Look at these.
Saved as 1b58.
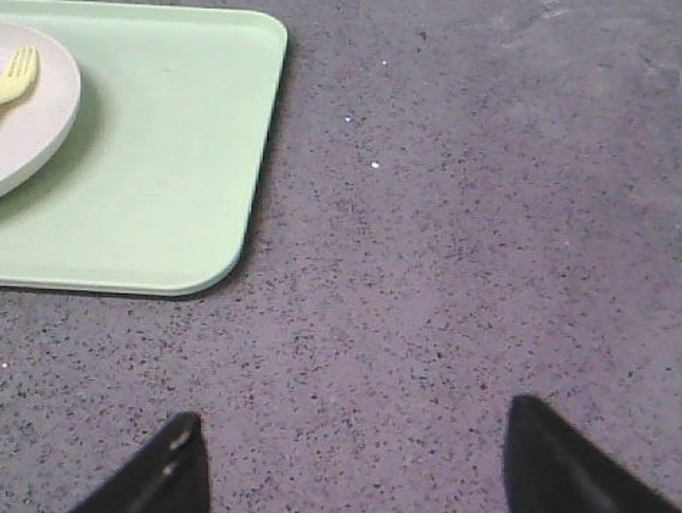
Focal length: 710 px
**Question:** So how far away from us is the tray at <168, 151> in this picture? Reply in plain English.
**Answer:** About 45.2 centimeters.

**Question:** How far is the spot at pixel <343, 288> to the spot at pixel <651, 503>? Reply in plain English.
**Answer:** Just about 30.3 centimeters.

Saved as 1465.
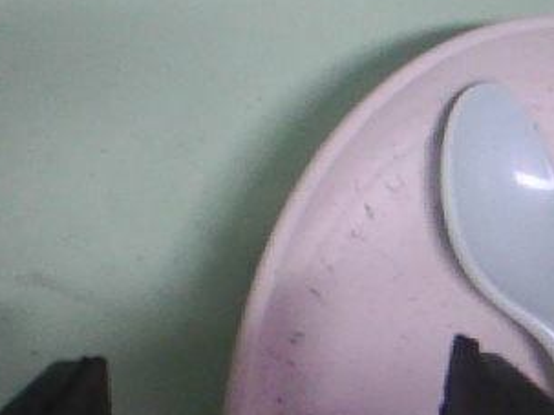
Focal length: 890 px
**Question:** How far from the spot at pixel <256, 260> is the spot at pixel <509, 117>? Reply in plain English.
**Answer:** Best guess: 6.6 centimeters.

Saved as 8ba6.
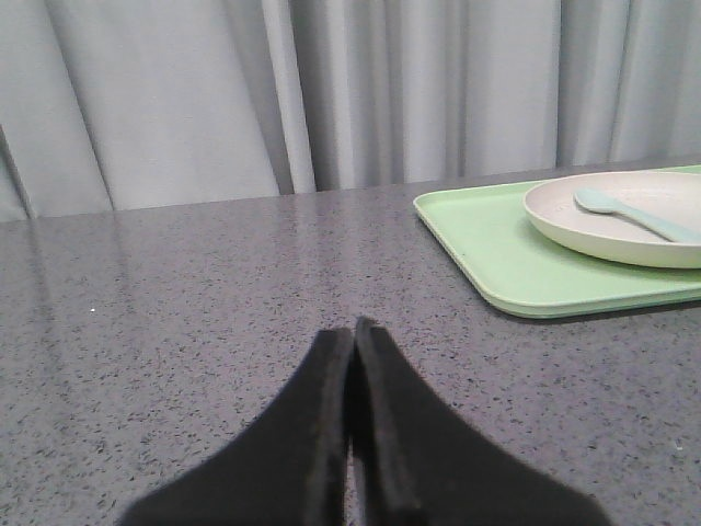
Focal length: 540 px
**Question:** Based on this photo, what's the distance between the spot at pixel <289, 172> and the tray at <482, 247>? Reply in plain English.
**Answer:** I'd say 29.7 centimeters.

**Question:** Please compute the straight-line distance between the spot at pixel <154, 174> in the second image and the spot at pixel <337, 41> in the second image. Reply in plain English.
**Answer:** Around 5.5 centimeters.

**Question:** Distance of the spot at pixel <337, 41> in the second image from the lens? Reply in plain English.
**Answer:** It's roughly 20.0 centimeters from the lens.

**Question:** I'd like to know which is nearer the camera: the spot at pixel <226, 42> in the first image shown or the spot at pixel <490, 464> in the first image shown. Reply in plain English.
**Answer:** The spot at pixel <490, 464> in the first image shown is closer to the camera.

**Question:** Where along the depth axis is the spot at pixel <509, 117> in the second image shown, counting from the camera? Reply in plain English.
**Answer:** 19.8 centimeters.

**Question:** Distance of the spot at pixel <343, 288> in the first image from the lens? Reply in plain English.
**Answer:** Estimated at 38.2 centimeters.

